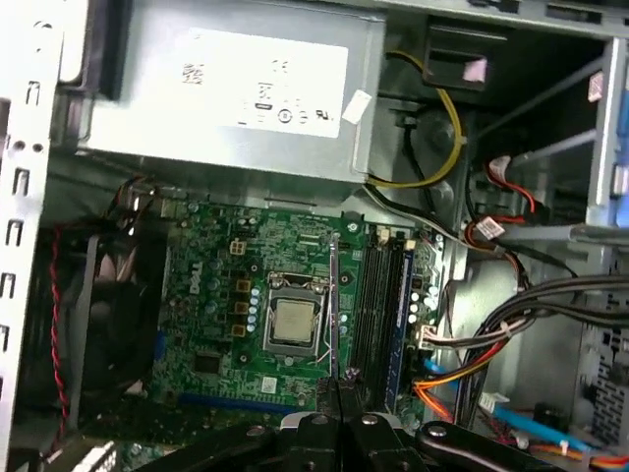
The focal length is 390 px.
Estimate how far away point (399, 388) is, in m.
0.321
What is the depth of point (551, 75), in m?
0.230
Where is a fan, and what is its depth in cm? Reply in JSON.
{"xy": [119, 315], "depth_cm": 21.6}
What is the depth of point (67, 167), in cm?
20.1
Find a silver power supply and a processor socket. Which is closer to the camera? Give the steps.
Silver power supply: at (227, 88), depth ≈ 17.9 cm
Processor socket: at (292, 325), depth ≈ 31.7 cm
Compare the depths: 17.9 < 31.7
Closer to the camera: silver power supply
